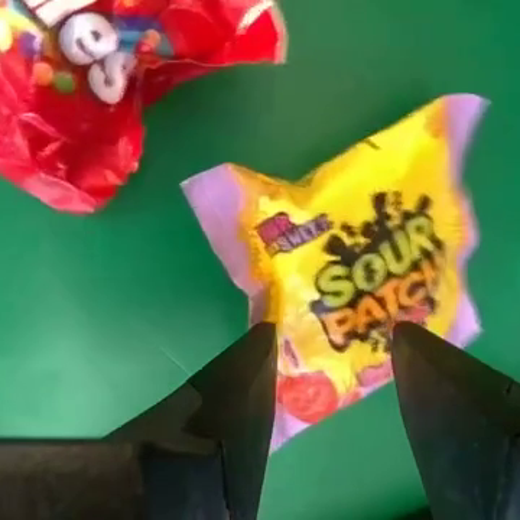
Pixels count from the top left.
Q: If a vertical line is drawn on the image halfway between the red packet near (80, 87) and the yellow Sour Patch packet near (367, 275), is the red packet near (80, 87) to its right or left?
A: left
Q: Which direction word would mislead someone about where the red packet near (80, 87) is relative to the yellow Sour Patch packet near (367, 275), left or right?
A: right
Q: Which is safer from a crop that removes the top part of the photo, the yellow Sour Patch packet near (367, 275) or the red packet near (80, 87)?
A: the yellow Sour Patch packet
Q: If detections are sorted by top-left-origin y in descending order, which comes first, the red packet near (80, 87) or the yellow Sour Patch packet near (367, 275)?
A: the yellow Sour Patch packet
